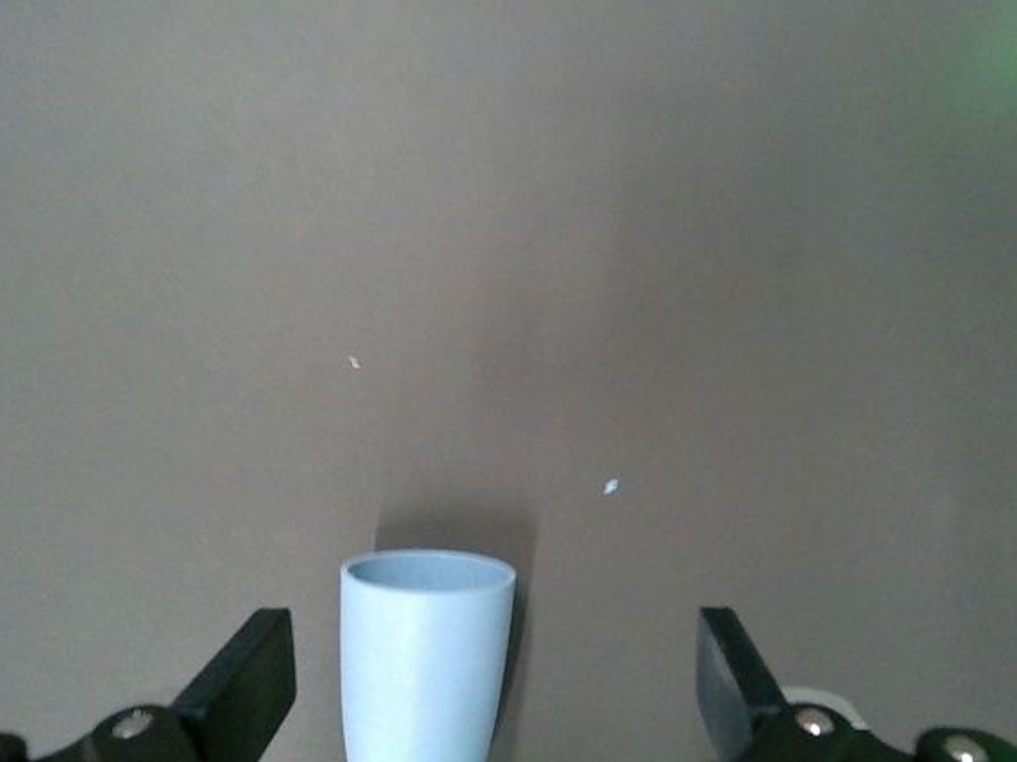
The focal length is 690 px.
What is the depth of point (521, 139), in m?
0.39
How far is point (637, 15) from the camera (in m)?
0.40
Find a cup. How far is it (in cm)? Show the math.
Location: (420, 674)
Edges: (340, 681), (504, 681)
Size in the image = 504 - 340 = 164 px
Real size: about 6.9 cm
Depth = focal length * real size / size in the image = 690 * 6.9 / 164 = 29.0 cm
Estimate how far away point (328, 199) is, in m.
0.37
